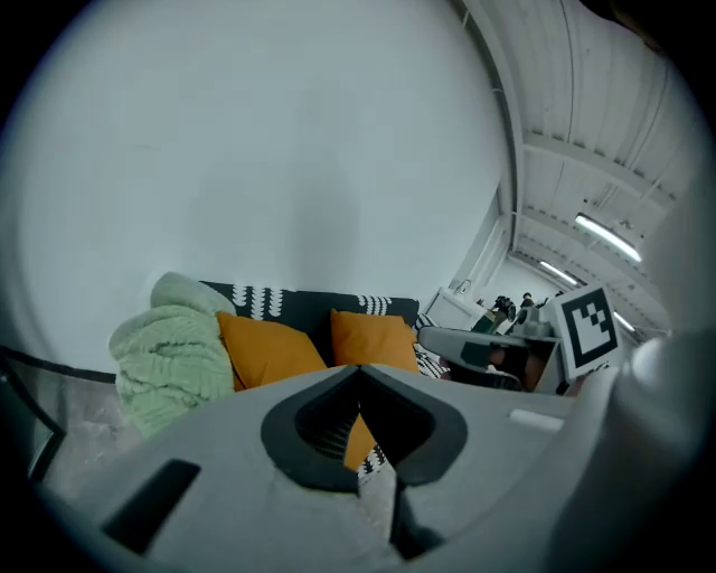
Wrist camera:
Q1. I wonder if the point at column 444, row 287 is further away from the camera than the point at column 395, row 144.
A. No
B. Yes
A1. B.

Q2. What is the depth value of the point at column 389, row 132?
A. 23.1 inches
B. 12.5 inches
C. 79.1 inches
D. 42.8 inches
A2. A.

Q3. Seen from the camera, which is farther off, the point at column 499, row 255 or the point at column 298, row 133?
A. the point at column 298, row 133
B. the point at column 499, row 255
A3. B.

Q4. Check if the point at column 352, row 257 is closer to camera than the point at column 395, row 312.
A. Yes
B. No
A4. A.

